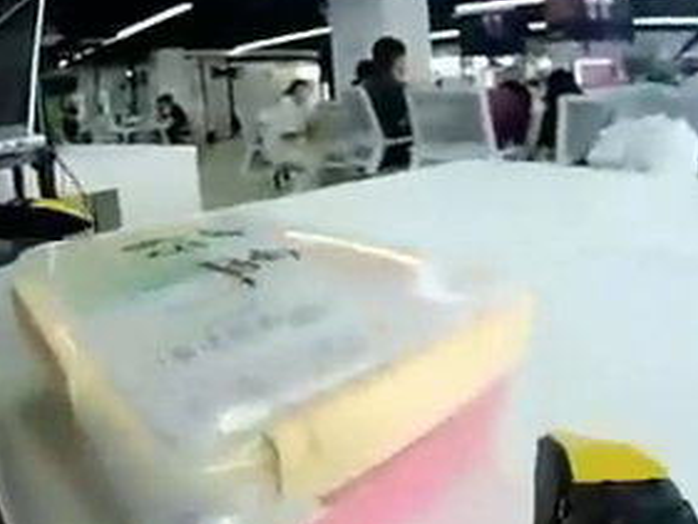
| deeper of the spot at (289, 152) and the spot at (197, 490) | the spot at (289, 152) |
| deeper of the spot at (68, 497) and the spot at (212, 455) | the spot at (68, 497) |
| deeper of the spot at (232, 321) and the spot at (137, 105) | the spot at (137, 105) |
